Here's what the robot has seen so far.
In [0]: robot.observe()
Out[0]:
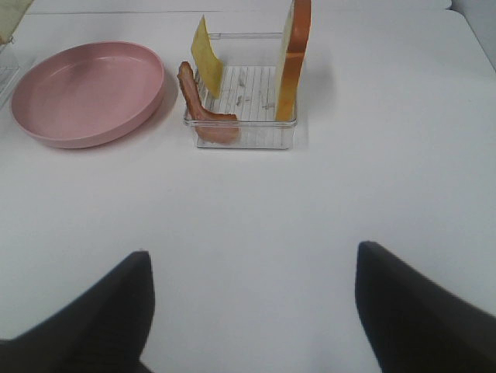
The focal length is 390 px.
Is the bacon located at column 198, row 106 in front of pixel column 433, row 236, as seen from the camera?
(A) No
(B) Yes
(A) No
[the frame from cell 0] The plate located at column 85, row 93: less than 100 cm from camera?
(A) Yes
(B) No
(A) Yes
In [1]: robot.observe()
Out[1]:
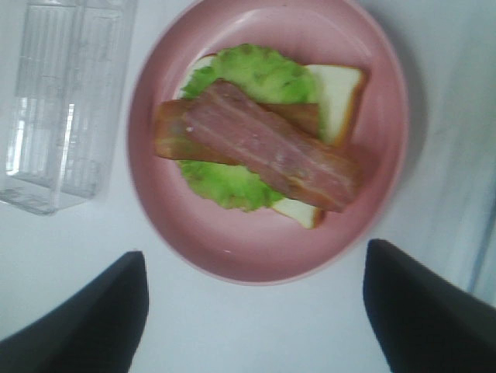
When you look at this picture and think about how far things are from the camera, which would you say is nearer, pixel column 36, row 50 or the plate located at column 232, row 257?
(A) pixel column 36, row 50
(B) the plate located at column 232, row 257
(B) the plate located at column 232, row 257
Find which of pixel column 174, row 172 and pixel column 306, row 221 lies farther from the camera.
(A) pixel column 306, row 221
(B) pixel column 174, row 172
(B) pixel column 174, row 172
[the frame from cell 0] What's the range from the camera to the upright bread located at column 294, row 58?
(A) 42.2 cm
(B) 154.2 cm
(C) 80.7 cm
(A) 42.2 cm
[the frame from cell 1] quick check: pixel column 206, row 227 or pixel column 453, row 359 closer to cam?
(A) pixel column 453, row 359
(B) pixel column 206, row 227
(A) pixel column 453, row 359
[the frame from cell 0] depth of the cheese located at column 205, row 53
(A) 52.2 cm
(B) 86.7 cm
(A) 52.2 cm
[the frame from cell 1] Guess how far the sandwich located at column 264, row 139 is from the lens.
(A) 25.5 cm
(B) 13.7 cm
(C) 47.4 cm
(A) 25.5 cm
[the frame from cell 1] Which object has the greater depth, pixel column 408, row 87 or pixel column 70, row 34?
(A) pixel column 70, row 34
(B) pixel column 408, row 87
(A) pixel column 70, row 34
